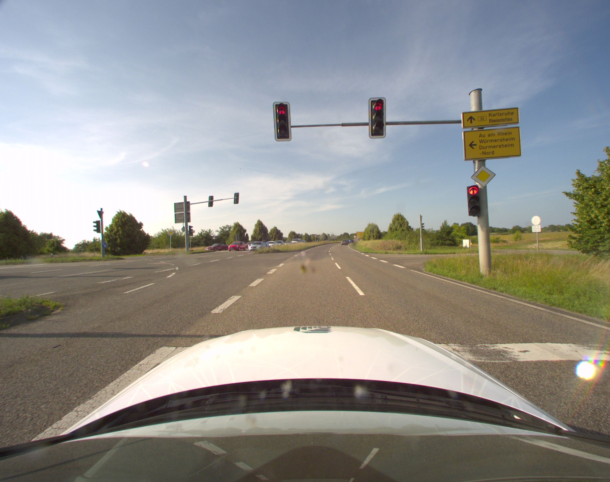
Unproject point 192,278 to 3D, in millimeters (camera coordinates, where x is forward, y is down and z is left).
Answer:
(9633, 1602, 4926)

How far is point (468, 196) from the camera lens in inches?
339

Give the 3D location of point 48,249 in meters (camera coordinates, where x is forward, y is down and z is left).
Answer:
(55.77, 2.41, 63.80)

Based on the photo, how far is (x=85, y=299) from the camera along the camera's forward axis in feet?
20.1

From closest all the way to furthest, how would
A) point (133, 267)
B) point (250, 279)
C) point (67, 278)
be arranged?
point (250, 279), point (67, 278), point (133, 267)

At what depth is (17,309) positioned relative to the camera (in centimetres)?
458

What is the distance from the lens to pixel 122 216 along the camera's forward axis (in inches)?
1539

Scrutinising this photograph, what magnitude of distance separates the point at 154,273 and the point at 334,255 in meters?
14.9

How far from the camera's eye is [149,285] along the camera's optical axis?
26.4 ft

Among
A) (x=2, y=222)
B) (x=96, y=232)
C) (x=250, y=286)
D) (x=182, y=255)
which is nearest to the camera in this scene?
(x=250, y=286)

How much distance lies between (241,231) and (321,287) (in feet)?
208

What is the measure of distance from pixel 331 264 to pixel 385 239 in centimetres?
2562

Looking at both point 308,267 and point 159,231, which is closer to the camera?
point 308,267

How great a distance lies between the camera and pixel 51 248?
55.4 meters

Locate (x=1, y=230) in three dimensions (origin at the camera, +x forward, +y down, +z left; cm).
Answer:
(3309, -125, 4457)

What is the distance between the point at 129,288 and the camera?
749 centimetres

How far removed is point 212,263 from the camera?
16.2m

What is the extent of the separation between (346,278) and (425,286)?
9.33 feet

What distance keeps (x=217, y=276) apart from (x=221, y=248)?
32735 millimetres

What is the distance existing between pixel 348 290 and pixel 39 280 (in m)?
12.9

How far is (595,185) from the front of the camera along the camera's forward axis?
36.9ft

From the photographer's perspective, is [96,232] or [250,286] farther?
[96,232]

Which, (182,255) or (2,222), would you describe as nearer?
(182,255)
